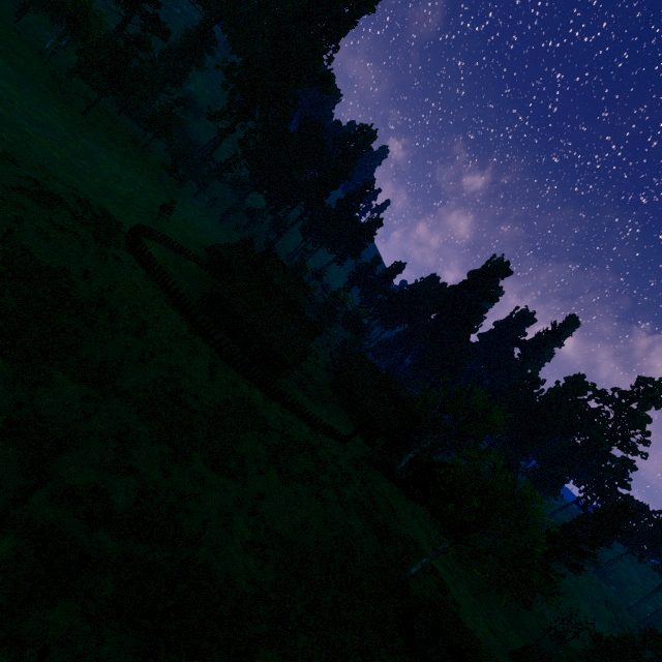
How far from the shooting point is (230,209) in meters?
74.6

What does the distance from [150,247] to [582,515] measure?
7529 cm

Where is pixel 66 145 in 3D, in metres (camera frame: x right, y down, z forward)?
(-29.49, -20.72, 36.94)

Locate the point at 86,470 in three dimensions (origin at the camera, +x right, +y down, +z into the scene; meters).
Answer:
(-8.75, 4.98, 11.84)

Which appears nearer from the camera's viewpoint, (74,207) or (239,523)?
(239,523)

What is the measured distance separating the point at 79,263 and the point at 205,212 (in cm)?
5583

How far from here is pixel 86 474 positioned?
11719 millimetres

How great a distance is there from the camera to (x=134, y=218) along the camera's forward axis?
37.2 metres

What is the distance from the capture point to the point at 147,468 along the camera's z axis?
14375 millimetres

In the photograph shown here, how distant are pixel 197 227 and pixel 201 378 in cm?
4361

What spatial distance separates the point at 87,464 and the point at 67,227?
654 inches

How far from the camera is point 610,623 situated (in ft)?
248

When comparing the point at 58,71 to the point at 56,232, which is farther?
the point at 58,71

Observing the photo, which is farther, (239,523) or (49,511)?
(239,523)

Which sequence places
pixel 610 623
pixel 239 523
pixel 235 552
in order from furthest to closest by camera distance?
1. pixel 610 623
2. pixel 239 523
3. pixel 235 552

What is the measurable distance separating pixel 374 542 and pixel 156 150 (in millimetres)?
74400

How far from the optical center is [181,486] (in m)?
15.1

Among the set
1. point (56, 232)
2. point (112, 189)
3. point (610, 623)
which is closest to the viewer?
point (56, 232)

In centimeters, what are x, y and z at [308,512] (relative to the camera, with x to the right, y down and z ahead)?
(-142, 1162, 2119)

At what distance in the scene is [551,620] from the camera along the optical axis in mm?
62656

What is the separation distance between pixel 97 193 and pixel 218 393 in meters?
26.8

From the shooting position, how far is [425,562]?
2036 cm

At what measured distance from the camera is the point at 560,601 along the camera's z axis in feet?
234
